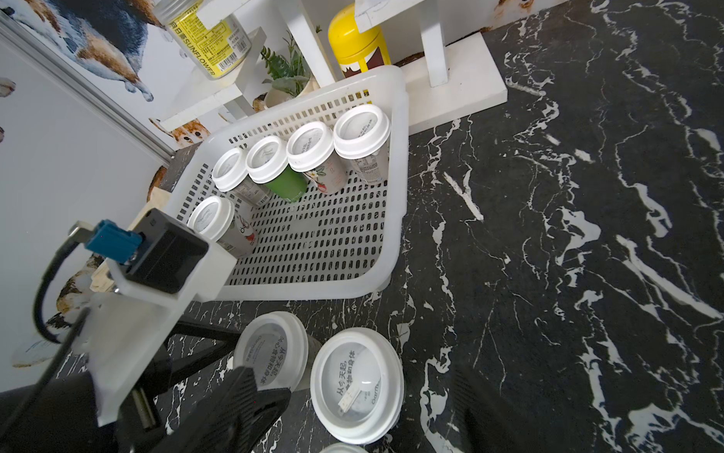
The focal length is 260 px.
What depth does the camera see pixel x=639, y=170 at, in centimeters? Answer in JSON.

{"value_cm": 25.3}

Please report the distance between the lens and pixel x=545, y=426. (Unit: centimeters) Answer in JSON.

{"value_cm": 19.4}

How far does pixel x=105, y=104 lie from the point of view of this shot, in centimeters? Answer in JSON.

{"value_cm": 64.6}

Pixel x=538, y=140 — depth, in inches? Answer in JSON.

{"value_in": 12.2}

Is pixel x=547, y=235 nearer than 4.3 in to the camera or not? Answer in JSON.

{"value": false}

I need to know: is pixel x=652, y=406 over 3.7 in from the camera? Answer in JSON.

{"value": true}

